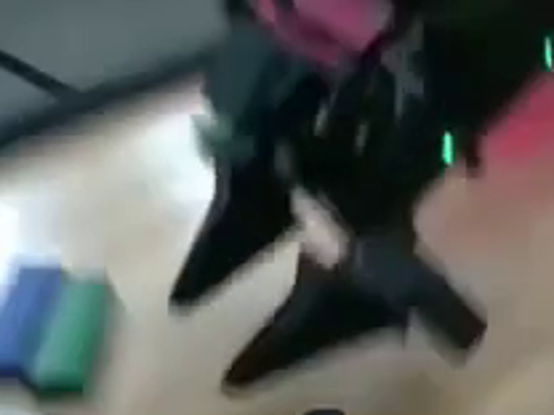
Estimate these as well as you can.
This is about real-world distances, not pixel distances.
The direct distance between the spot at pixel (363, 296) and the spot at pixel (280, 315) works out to 4.3 centimetres.
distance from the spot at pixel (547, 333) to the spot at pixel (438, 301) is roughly 15.9 centimetres
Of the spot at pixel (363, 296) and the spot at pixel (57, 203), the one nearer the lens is the spot at pixel (363, 296).
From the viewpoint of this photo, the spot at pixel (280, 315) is 35.5 centimetres away.
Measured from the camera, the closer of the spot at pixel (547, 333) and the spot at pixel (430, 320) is the spot at pixel (430, 320).
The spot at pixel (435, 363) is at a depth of 42.6 centimetres.
